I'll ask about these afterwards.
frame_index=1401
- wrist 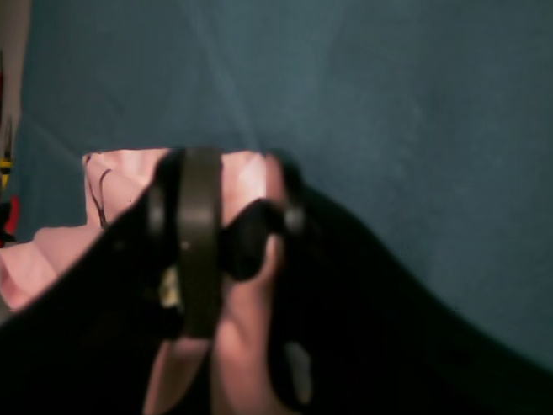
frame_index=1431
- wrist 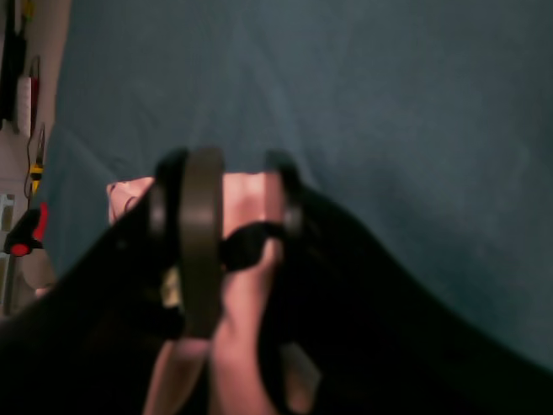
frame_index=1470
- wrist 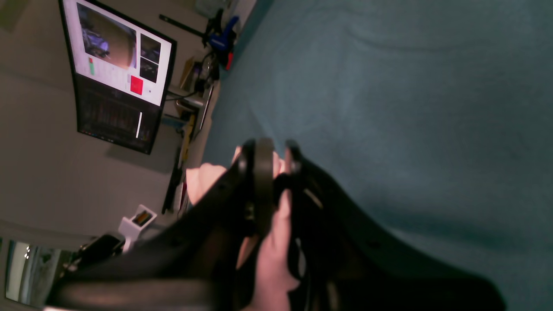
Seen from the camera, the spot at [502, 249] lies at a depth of 0.086 metres.
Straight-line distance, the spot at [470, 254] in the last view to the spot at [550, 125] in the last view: 0.055 metres.
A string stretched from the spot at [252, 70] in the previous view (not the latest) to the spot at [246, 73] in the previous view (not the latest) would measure 0.005 metres.
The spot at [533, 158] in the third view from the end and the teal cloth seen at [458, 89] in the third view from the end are 0.028 metres apart.
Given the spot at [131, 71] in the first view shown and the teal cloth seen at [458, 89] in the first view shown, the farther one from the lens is the spot at [131, 71] in the first view shown.
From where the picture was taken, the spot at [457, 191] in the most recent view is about 0.103 metres away.
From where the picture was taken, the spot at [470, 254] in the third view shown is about 0.094 metres away.
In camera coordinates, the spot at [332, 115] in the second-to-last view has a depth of 0.175 metres.
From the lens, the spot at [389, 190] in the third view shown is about 0.132 metres away.
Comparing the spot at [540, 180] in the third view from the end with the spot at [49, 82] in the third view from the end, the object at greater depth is the spot at [49, 82] in the third view from the end.
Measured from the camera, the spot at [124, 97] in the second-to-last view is 0.359 metres away.
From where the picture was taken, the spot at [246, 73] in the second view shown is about 0.223 metres away.
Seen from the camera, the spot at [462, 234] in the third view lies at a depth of 0.098 metres.
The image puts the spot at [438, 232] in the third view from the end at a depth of 0.141 metres.
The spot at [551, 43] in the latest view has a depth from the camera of 0.084 metres.
